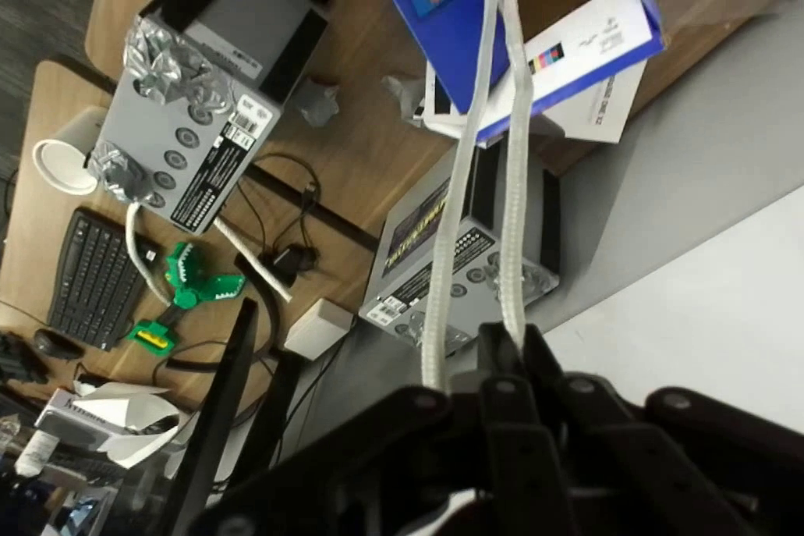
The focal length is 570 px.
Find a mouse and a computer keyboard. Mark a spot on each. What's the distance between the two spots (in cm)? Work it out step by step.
Mouse: at (52, 344), depth ≈ 136.2 cm
Computer keyboard: at (97, 279), depth ≈ 113.3 cm
Gap in the image plane ≈ 27.7 cm
Depth gap = 136.2 − 113.3 = 22.9 cm
Total distance = √(gap in the image plane² + depth gap²) = √(27.7² + 22.9²) = 35.9 cm
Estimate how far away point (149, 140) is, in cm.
59.7
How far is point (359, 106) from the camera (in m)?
0.767
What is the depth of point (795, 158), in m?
0.509
